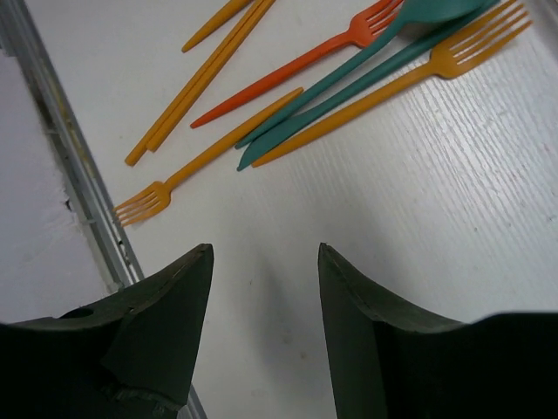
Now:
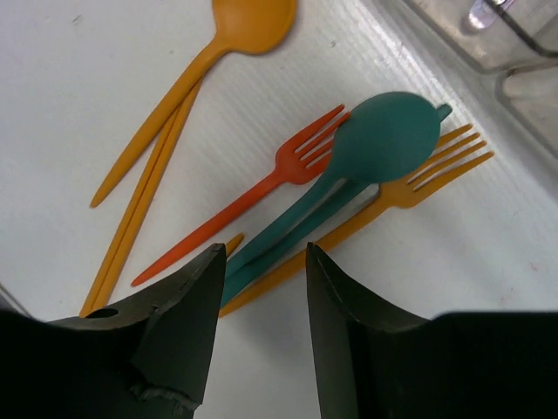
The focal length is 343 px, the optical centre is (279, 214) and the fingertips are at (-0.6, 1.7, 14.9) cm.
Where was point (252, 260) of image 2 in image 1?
[301, 111]
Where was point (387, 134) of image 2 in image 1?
out of view
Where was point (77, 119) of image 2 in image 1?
out of view
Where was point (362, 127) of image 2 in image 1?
out of view
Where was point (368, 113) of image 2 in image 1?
out of view
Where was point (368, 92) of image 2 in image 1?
out of view
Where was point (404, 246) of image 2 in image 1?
[437, 115]
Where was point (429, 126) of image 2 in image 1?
out of view
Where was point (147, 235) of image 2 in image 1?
[221, 81]
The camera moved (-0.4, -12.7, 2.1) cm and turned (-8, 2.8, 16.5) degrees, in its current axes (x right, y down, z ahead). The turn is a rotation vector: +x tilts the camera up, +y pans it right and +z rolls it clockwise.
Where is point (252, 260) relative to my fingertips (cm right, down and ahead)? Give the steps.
Same point in image 1: (301, 111)
Lens distortion: small
Without the rotation = (301, 111) rotated by (8, -2.8, -16.5) degrees = (246, 57)
Shift in y = 57 − 260 = -203 px
Pixels from centre = 57 − 214 = -157 px
Depth = (focal length × move down − pixels from centre × move ahead) ÷ shift = (343 × (-12.7) − (-157) × 2.1) ÷ (-203) = (-4356.1 − (-329.7)) ÷ (-203) = -4026.4 ÷ (-203) = 19.8 cm
Right of the camera = (x − centre x) × depth ÷ focal length = (252 − 279) × 19.8 ÷ 343 = -1.6 cm
Down from the camera = (y − centre y) × depth ÷ focal length = (260 − 214) × 19.8 ÷ 343 = 2.7 cm
From the fingertips = (right, down, depth) − fingertips = (-1.6, 2.7, 19.8) − (-0.6, 1.7, 14.9) = (-1.0, 1.0, 4.9) cm
Would the fingertips close on that exact spot? no
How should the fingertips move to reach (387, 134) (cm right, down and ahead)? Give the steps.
Same point in image 1: out of view, so can't triangulate
Estimated depth ≈ 13.6 cm
Right of the camera = (x − centre x) × depth ÷ focal length = (387 − 279) × 13.6 ÷ 343 = 4.3 cm
Down from the camera = (y − centre y) × depth ÷ focal length = (134 − 214) × 13.6 ÷ 343 = -3.2 cm
From the fingertips = (right, down, depth) − fingertips = (4.3, -3.2, 13.6) − (-0.6, 1.7, 14.9) = (4.9, -4.9, -1.3) cm
Would the fingertips close on that exact spot? no
